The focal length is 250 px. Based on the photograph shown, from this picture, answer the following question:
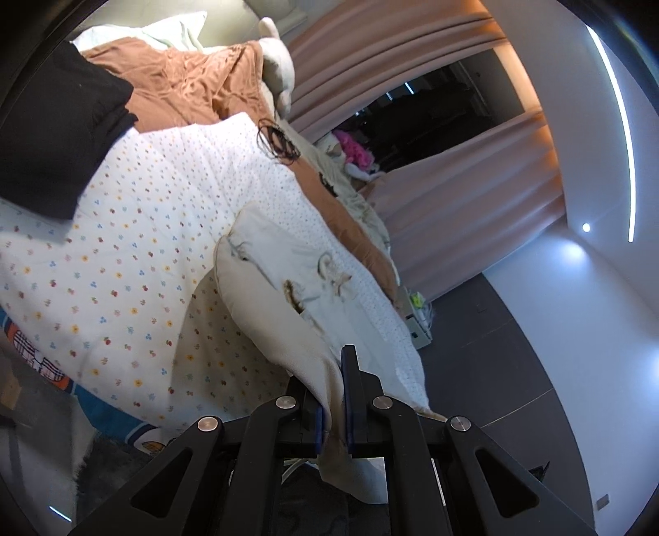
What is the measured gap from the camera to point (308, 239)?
32.07 inches

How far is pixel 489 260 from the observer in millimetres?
2122

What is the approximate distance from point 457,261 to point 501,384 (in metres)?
1.147

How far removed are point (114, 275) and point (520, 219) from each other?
268.0 cm

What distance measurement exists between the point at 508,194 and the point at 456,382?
1667mm

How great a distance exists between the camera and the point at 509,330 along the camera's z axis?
171.8 centimetres

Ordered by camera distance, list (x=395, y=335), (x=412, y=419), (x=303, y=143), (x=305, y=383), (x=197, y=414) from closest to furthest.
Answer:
(x=412, y=419) → (x=305, y=383) → (x=197, y=414) → (x=395, y=335) → (x=303, y=143)

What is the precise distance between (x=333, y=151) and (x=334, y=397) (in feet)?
6.173

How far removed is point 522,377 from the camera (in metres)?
1.406

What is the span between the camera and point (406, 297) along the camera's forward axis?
2092 mm

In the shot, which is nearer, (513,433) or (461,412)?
(513,433)

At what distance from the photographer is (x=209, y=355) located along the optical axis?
0.937 ft

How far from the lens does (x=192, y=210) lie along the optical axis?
380 millimetres

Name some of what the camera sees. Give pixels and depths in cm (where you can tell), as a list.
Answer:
- cream garment (284,283)
- flowered quilt (136,264): 24.5 cm
- black cloth (54,135)

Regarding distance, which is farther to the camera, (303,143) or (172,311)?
(303,143)

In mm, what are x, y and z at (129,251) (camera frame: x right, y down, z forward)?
(-249, -45, 240)

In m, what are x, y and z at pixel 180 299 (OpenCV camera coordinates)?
(-0.193, 0.016, 0.286)

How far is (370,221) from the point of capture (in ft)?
5.025
